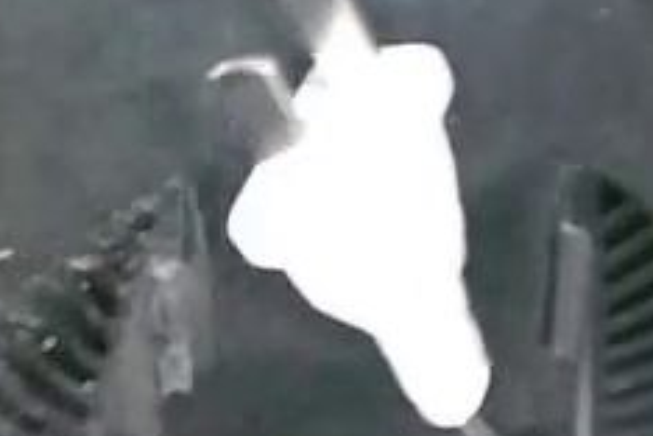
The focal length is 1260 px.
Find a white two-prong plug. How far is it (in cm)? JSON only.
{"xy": [347, 208], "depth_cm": 11.9}
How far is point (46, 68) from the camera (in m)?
0.116
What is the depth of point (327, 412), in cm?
13.8
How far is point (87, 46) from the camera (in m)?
0.115
